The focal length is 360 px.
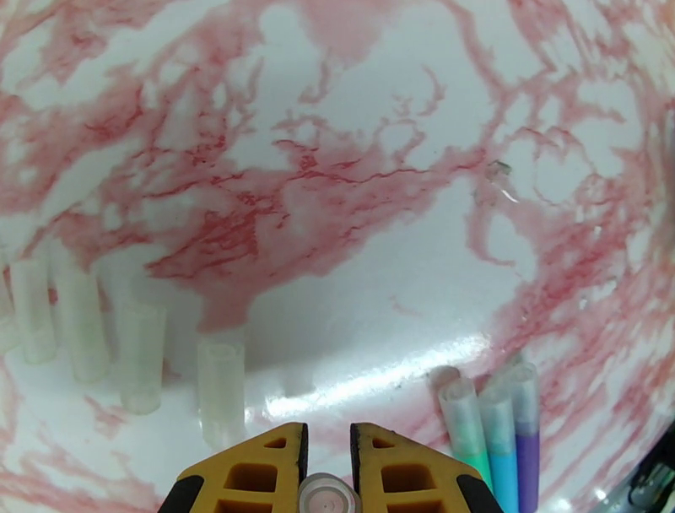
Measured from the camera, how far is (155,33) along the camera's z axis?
0.09m

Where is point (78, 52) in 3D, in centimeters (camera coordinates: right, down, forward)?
(-8.8, -7.3, 8.2)

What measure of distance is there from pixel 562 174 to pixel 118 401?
203 millimetres

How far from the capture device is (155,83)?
3.63 inches

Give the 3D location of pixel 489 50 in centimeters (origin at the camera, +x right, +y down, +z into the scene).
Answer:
(6.4, -8.4, 11.2)

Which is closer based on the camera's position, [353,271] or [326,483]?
[326,483]

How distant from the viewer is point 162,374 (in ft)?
0.36

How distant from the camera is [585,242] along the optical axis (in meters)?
0.14

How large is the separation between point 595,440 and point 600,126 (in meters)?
0.22

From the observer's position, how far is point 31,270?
9.2cm

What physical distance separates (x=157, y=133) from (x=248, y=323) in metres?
0.07

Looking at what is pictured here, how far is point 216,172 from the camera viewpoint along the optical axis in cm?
10.2

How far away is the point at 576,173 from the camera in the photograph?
13.1 cm

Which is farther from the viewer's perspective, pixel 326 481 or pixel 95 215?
pixel 95 215

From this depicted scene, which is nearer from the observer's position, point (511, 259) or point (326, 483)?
point (326, 483)

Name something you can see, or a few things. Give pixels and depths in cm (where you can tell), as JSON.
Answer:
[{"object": "clear pen cap", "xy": [330, 499]}, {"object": "table", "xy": [379, 126], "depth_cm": 10.9}]

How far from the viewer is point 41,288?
9.4cm

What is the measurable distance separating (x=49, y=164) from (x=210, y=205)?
63 mm
